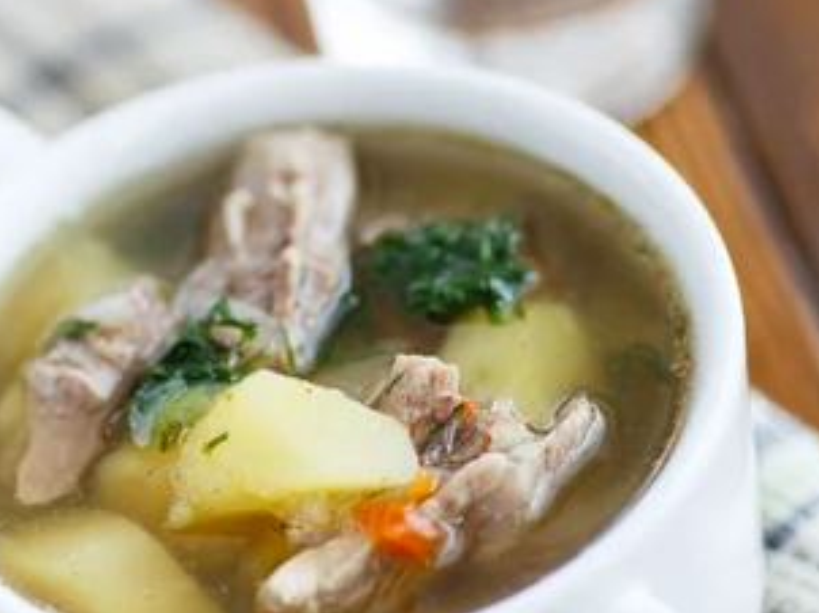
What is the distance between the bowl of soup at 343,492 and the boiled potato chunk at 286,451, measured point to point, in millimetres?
10
